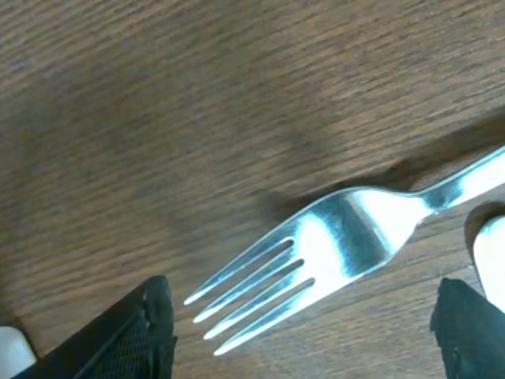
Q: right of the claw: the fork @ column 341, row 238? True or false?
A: true
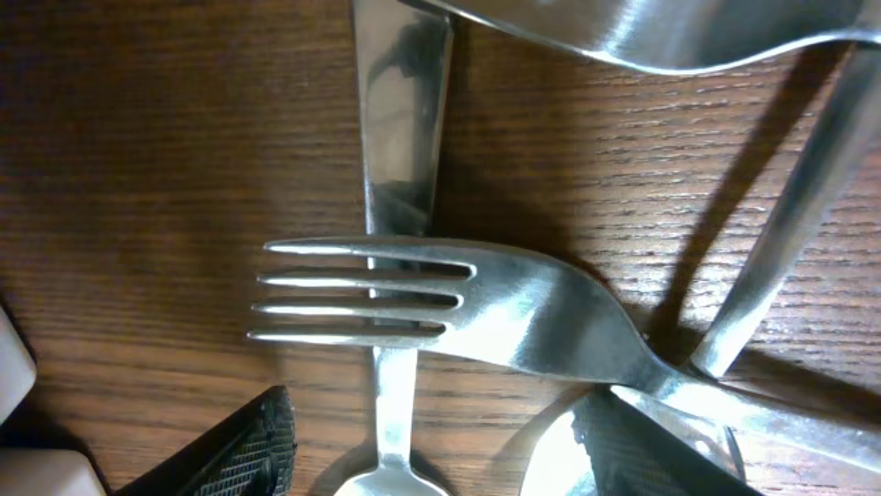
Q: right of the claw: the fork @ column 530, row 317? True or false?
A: true
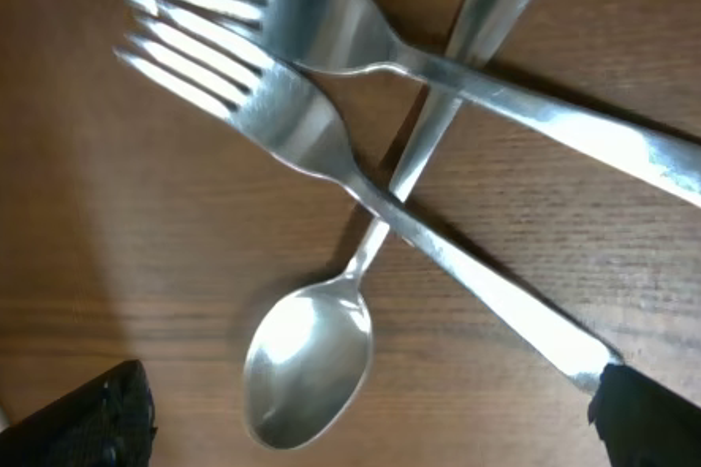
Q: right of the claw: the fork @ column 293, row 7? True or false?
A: false
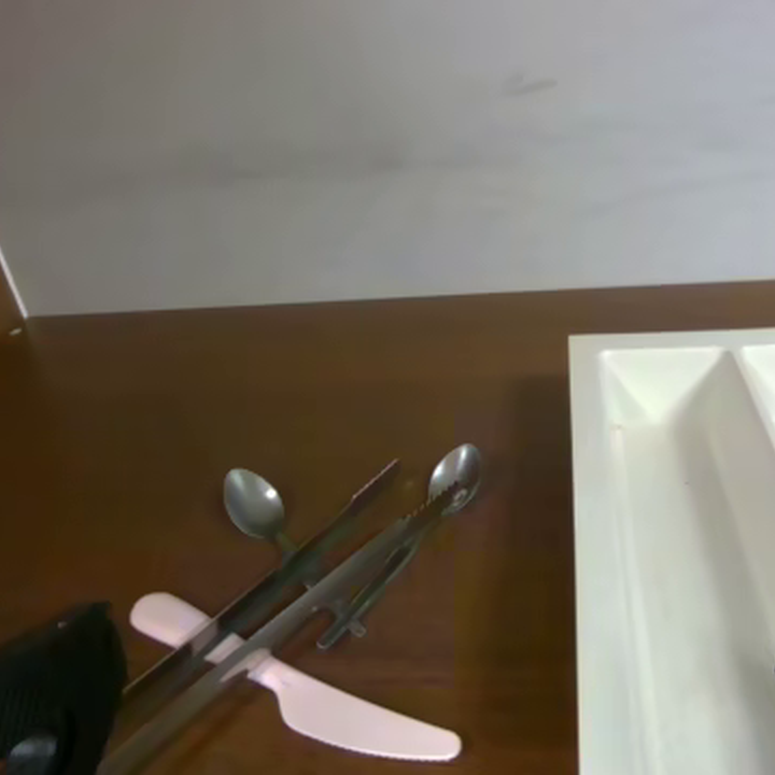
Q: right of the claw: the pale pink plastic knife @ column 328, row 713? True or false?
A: false
